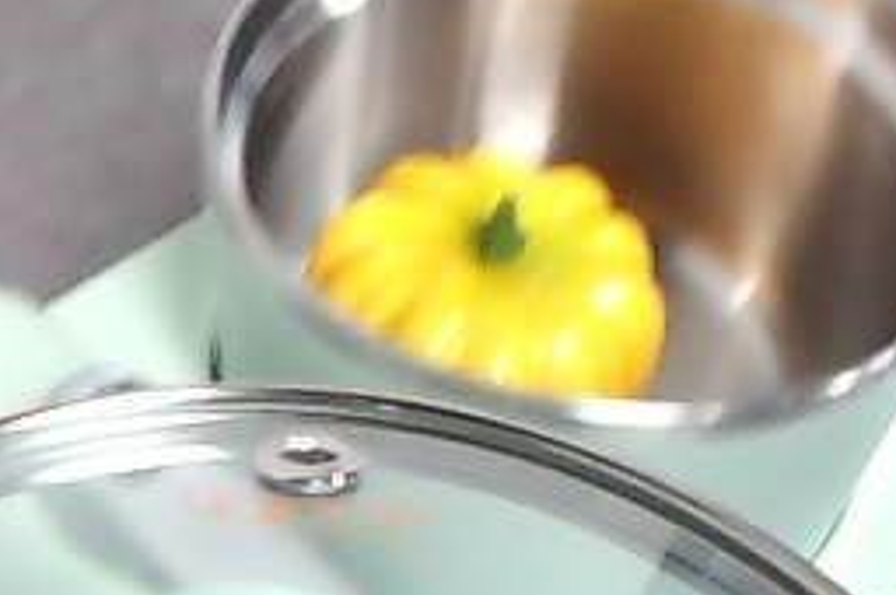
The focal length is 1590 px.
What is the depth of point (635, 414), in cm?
27.6
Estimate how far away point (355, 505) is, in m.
0.192
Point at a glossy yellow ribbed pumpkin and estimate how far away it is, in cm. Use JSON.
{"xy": [502, 267], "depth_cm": 34.0}
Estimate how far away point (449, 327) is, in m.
0.330
